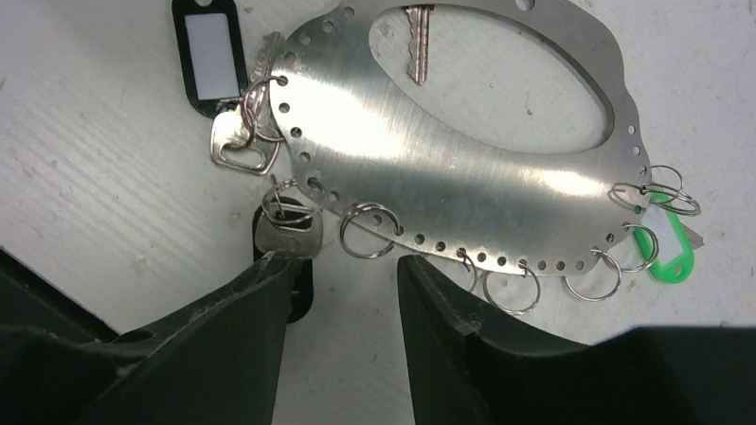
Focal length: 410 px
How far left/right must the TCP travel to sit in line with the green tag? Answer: 15.6 centimeters right.
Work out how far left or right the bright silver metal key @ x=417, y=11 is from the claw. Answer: 2.9 centimeters right.
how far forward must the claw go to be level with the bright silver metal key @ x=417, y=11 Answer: 8.3 centimeters.
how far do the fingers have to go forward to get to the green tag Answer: 2.0 centimeters.
